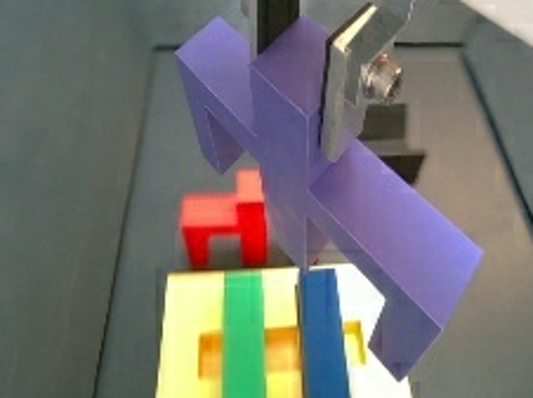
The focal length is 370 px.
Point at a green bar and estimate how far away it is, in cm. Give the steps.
Location: (244, 392)
Opposite edges: (222, 374), (262, 374)
Apparent span = 262 − 222 = 40 px
Real span ≈ 3.4 cm
Depth = focal length × real span ÷ apparent span = 370 × 3.4 ÷ 40 = 31.4 cm
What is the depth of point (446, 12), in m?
0.701
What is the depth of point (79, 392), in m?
0.358
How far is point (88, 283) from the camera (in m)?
0.402
